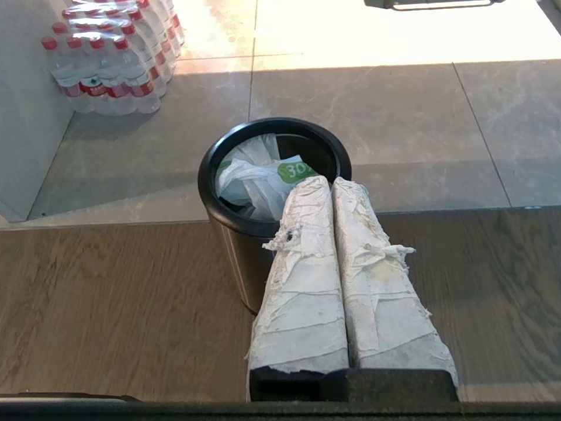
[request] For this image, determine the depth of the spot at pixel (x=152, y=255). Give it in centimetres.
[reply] 84.7 cm
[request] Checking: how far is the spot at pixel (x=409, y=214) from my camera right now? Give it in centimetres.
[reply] 85.5 cm
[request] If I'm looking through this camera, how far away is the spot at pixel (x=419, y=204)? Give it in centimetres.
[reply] 86.8 cm
